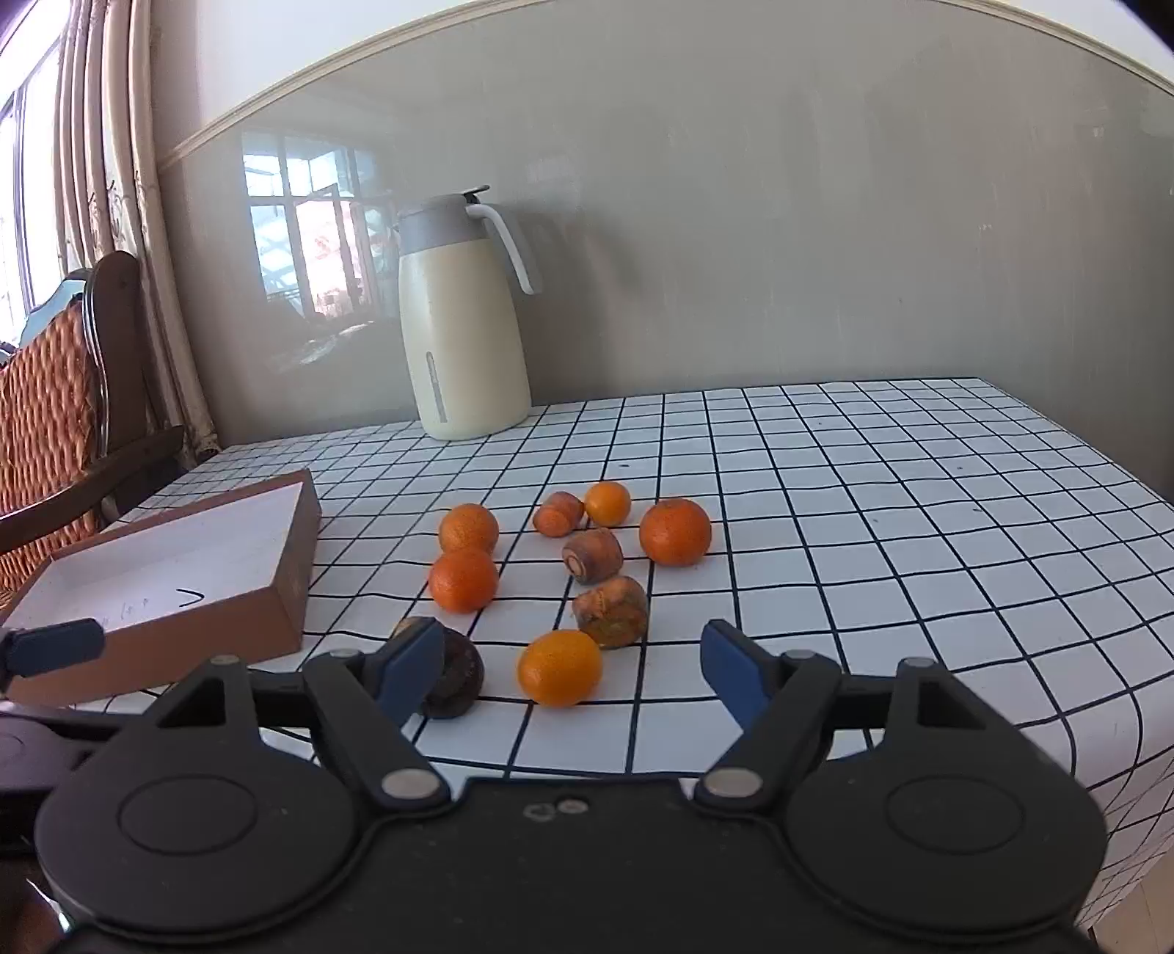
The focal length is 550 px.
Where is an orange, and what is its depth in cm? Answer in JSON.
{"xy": [560, 667], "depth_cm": 22.2}
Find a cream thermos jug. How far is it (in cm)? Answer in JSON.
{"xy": [462, 343], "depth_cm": 56.3}
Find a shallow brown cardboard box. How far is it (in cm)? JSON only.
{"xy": [258, 624], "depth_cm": 27.5}
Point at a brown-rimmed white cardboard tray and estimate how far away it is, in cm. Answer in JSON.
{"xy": [189, 584], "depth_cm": 37.7}
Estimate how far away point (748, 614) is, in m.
0.269
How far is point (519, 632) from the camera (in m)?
0.286
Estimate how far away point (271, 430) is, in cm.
82.1
